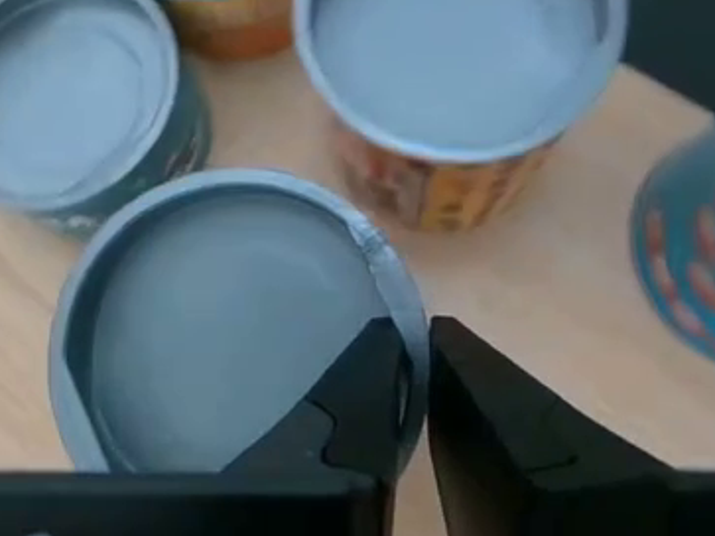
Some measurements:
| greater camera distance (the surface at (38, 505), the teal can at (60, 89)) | The teal can at (60, 89) |
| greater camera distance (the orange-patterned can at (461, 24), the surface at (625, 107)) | The surface at (625, 107) |
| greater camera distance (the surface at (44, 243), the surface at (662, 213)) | The surface at (44, 243) |
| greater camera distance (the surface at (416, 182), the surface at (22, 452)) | The surface at (22, 452) |
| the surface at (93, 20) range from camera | 16.0 centimetres |
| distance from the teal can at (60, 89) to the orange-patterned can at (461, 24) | 10.0 centimetres |
